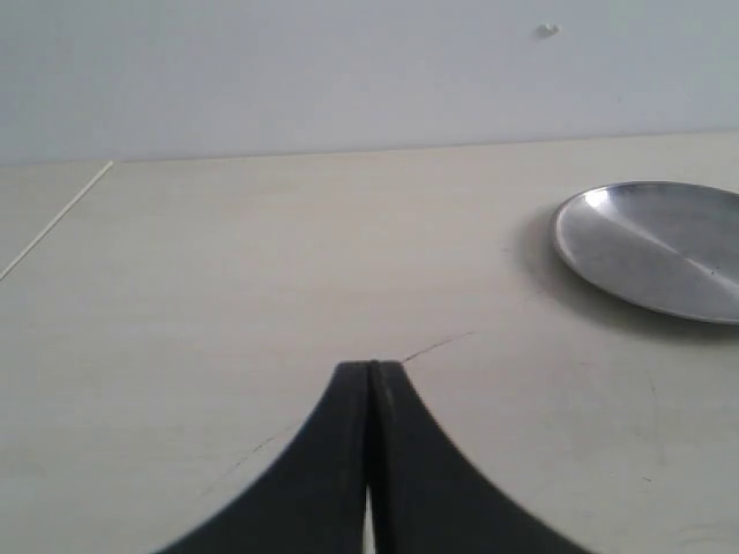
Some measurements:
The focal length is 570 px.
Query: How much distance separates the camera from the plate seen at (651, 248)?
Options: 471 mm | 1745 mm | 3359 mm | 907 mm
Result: 471 mm
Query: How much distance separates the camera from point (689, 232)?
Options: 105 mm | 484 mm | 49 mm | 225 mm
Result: 484 mm
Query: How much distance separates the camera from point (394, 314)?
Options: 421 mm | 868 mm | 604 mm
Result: 421 mm
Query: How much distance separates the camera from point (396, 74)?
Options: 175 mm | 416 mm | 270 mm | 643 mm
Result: 643 mm
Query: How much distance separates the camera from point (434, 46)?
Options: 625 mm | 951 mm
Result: 625 mm
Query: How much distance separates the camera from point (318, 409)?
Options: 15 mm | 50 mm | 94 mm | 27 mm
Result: 94 mm
